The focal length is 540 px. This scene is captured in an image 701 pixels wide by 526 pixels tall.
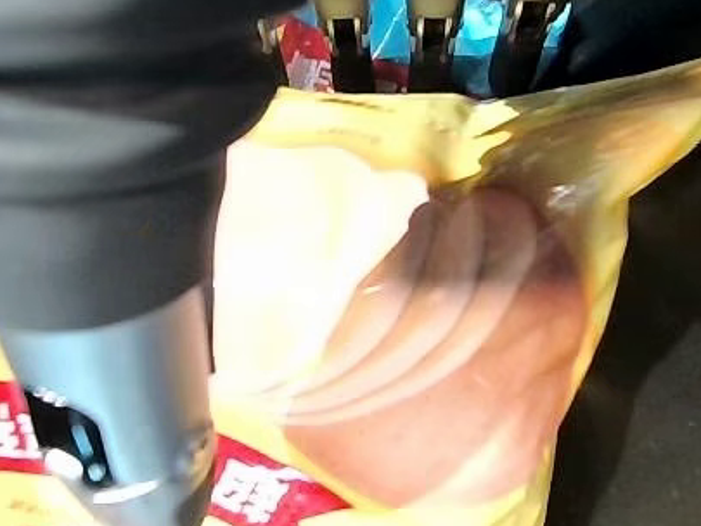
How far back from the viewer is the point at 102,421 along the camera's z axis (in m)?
0.060

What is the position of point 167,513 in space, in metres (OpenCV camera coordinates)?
(-0.024, 0.032, 0.072)

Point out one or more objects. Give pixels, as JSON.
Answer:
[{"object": "yellow snack bag", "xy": [407, 362]}]

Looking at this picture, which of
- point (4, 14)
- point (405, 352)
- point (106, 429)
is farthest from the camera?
point (405, 352)

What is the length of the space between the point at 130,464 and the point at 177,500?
0.011 metres

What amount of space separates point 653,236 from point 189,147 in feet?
0.363

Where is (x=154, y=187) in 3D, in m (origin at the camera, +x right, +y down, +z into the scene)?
(-0.019, -0.007, 0.052)

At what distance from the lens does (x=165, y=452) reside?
66mm

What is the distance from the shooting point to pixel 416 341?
0.091 m

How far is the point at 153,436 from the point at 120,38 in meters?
0.043

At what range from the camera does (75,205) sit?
0.048 m

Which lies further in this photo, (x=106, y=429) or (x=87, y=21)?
(x=106, y=429)

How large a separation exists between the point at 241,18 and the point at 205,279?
2.9 centimetres

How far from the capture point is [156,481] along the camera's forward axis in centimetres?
6.8

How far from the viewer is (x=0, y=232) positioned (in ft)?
0.161

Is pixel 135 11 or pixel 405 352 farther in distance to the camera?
pixel 405 352

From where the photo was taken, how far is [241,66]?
5.3 cm

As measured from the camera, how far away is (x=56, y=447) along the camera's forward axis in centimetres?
6.2
